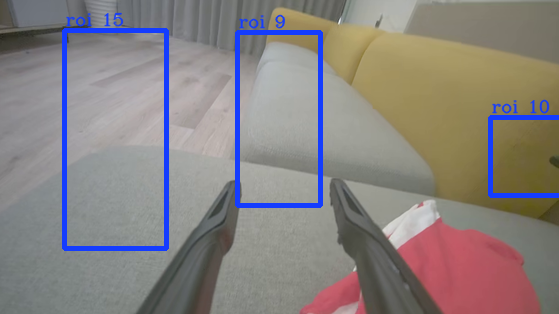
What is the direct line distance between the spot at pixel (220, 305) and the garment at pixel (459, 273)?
26.1 cm.
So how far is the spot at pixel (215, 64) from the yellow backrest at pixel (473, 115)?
240.3 cm.
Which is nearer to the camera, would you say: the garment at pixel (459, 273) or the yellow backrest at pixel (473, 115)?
The garment.
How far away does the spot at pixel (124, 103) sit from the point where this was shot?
126.6 cm.
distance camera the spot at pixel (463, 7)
109.3 cm.
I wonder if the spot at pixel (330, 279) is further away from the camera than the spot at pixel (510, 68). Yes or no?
No.
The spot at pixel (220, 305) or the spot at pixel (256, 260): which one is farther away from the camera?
The spot at pixel (256, 260).
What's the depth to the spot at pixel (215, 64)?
247.0 cm.
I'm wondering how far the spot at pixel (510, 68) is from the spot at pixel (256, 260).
76.6 cm.
